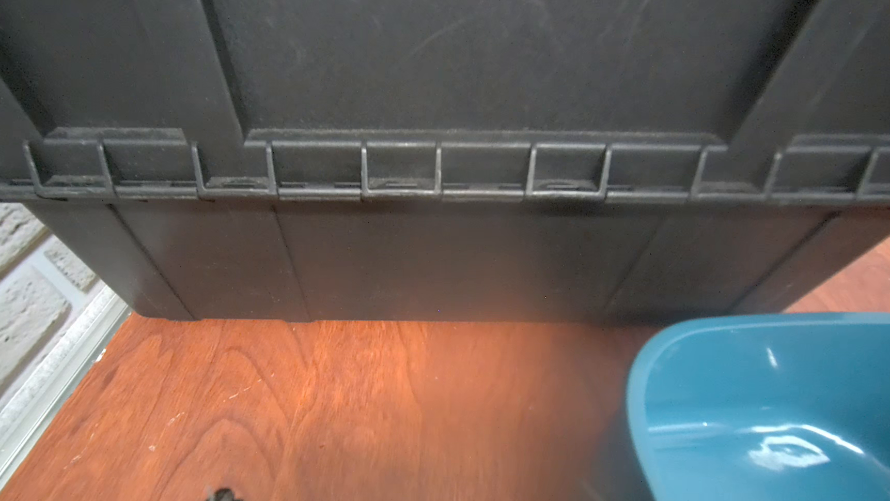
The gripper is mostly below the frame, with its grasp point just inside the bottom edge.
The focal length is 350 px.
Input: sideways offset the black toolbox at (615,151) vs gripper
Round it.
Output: 3 inches to the right, more or less.
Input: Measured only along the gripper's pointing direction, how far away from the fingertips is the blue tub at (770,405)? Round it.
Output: Approximately 2 inches.
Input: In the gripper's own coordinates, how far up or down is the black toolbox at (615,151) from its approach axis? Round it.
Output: Moving 3 inches up aligns it.
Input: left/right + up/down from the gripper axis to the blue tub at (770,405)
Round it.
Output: Go 6 inches to the right and 1 inch down.
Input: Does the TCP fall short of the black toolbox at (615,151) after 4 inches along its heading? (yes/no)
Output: No
